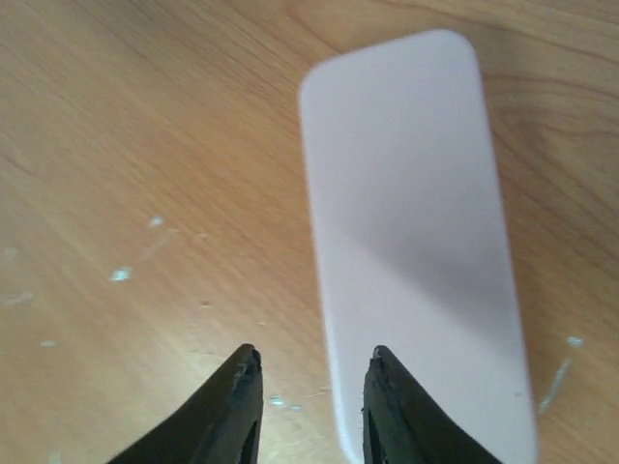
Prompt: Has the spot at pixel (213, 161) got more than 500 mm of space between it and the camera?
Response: no

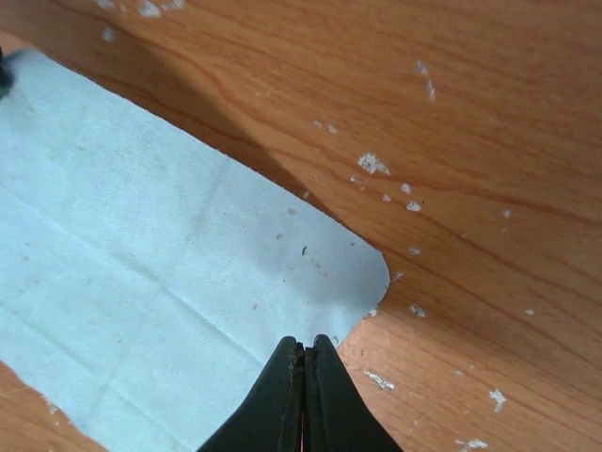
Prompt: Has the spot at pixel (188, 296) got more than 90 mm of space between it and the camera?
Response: yes

